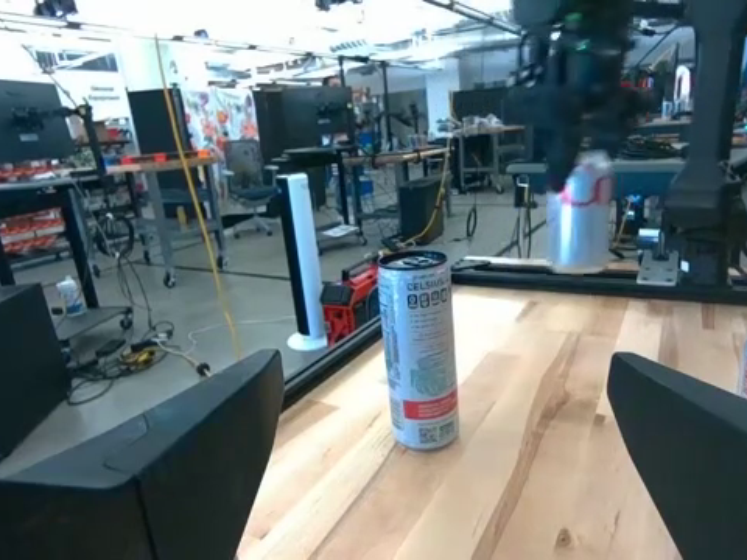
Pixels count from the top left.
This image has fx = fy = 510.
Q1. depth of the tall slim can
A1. 15.3 inches

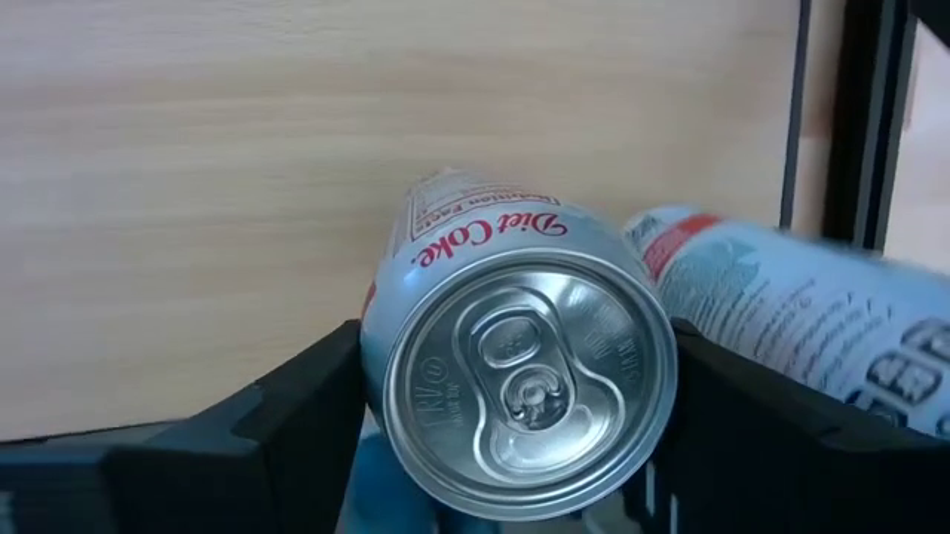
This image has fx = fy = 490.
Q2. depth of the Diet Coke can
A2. 3.3 inches

